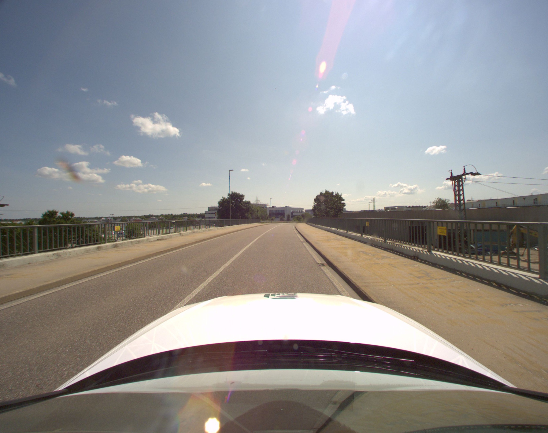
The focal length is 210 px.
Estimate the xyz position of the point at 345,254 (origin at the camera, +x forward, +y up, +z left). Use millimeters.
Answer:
(7172, -1356, -2362)

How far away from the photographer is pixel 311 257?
24.4 feet

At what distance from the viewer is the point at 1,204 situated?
18.7m

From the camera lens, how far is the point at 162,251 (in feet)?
28.5

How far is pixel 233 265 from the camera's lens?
21.1 feet

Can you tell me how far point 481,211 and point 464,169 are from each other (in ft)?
168

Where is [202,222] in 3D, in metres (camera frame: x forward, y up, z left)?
(19.74, -0.65, 7.26)

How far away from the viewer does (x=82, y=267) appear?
565 cm

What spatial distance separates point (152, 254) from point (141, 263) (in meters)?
1.30

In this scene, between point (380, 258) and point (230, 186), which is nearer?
point (380, 258)

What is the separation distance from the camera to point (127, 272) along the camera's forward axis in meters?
5.63

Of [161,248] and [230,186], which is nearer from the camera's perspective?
[161,248]

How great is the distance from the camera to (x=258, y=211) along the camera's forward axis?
197 ft

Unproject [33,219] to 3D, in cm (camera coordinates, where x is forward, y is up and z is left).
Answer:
(4314, -88, 5142)

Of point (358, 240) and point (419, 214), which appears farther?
point (419, 214)

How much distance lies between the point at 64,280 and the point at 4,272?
79.9 inches

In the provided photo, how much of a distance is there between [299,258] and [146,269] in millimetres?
4830

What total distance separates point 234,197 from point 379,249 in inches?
1784

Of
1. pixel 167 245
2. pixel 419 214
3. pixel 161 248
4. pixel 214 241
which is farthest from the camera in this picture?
pixel 419 214

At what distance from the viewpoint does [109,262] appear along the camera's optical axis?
6315 millimetres

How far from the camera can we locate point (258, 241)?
12.3 meters

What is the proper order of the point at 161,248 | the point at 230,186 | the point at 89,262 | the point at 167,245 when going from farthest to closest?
the point at 230,186 → the point at 167,245 → the point at 161,248 → the point at 89,262

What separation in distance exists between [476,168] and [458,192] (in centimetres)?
231
